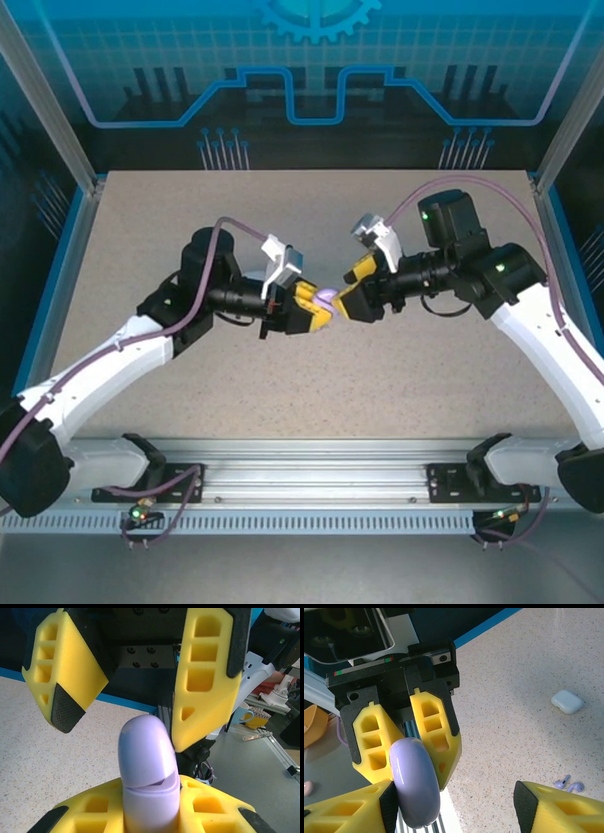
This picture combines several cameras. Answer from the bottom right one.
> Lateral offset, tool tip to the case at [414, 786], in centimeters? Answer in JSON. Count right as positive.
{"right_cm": -2.0}
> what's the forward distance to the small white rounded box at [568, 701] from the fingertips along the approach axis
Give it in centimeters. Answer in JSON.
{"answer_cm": 31.0}
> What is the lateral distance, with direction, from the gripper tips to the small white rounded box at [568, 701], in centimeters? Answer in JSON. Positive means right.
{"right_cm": 24.5}
